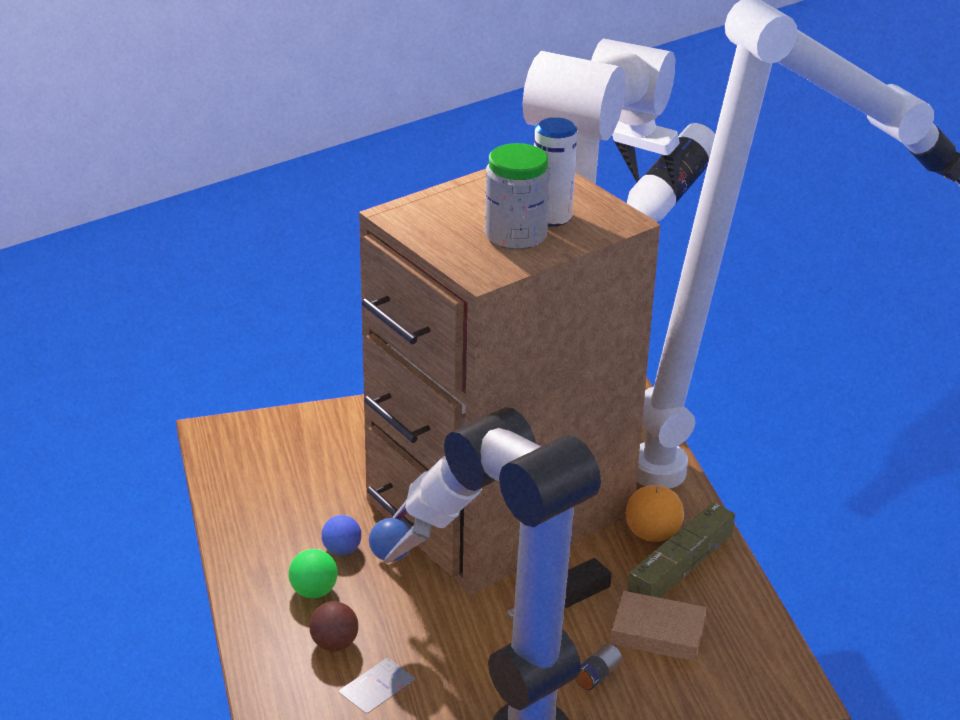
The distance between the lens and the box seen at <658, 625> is 7 feet.
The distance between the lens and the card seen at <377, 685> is 7 feet.
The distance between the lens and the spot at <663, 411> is 8 feet.
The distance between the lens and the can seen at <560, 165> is 7 feet.
